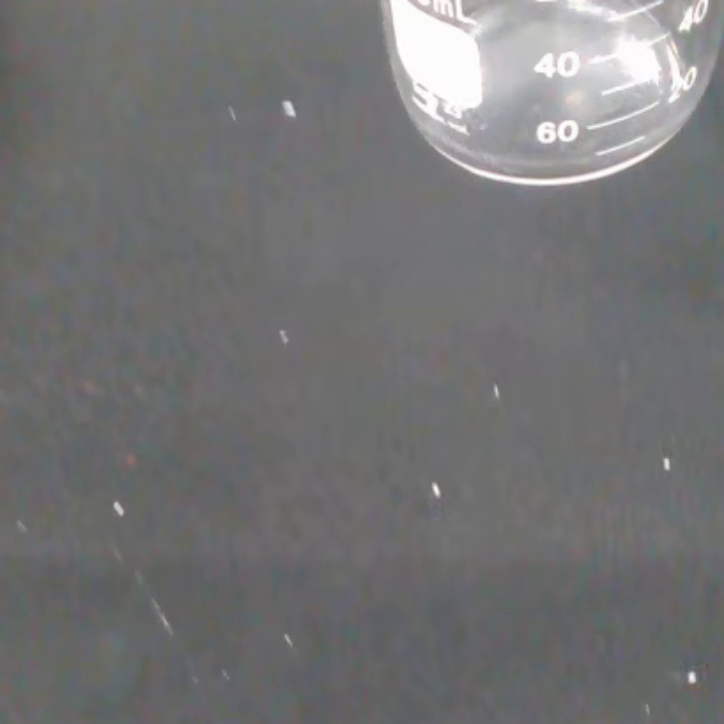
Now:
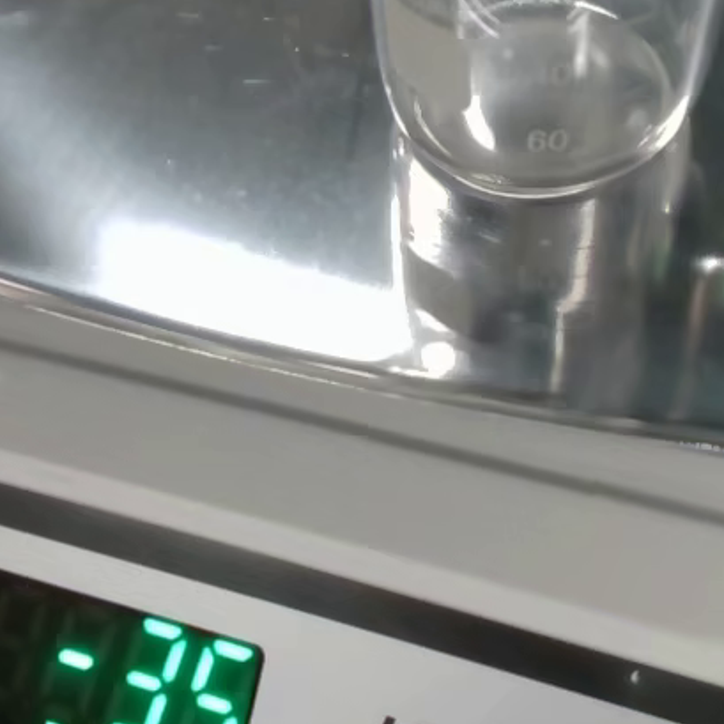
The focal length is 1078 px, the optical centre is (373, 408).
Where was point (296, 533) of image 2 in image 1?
out of view
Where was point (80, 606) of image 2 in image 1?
out of view
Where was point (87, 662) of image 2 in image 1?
out of view
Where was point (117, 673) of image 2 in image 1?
out of view
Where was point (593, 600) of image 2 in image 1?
out of view
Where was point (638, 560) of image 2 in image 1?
out of view
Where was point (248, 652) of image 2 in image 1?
out of view
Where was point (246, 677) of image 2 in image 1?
out of view
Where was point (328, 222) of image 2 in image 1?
out of view
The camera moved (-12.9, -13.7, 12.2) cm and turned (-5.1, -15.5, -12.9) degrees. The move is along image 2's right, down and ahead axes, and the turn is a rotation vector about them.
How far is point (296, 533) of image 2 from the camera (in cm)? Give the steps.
Match in image 1: out of view, so can't triangulate
Estimated depth ≈ 16.0 cm
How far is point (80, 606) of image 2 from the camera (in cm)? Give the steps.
Match in image 1: out of view, so can't triangulate
Estimated depth ≈ 16.6 cm
